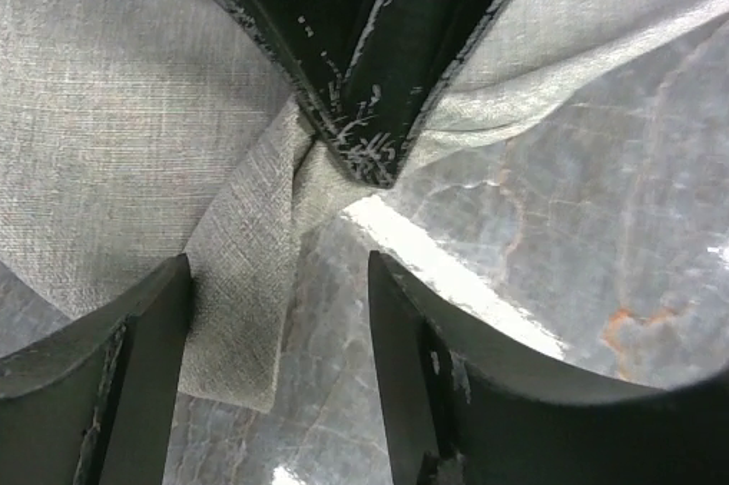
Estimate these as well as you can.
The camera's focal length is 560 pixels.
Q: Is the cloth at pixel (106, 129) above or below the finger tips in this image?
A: Above.
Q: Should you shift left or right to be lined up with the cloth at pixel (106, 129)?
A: Left.
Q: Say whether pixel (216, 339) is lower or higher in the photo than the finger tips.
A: Lower.
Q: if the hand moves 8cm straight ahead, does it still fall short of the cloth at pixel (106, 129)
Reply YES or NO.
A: NO.
